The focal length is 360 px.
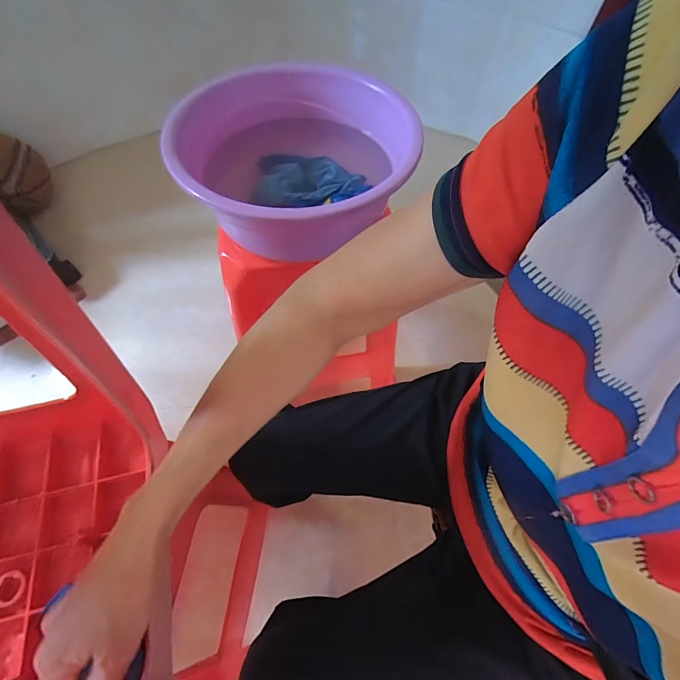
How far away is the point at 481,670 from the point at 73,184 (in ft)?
4.858

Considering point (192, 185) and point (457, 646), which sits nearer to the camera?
point (457, 646)

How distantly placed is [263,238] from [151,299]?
69.5cm

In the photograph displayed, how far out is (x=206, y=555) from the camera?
0.744 m

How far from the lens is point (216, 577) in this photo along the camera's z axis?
71.8cm

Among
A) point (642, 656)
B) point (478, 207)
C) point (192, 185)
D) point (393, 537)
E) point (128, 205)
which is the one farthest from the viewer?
point (128, 205)

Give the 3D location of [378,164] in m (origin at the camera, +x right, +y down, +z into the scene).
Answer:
(0.065, -0.296, 0.608)

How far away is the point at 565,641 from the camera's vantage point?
32.3 centimetres

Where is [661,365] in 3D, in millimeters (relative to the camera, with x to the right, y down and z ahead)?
(164, 13, 184)

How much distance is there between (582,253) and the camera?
0.595 feet

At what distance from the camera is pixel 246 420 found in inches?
10.85

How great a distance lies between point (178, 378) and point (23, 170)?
0.800 meters

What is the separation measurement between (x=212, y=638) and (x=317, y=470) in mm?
525

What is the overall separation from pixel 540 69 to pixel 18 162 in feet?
5.635

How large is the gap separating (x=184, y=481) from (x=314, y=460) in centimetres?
19.8

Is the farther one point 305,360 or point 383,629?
point 383,629

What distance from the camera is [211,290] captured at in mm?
1052

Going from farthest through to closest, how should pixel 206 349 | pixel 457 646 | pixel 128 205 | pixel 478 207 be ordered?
1. pixel 128 205
2. pixel 206 349
3. pixel 457 646
4. pixel 478 207

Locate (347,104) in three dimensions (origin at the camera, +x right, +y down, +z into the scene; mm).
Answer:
(13, -373, 571)

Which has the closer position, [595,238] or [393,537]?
[595,238]

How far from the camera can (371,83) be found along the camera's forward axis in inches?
20.93

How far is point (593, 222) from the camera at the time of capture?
0.170 meters

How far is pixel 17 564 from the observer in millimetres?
324
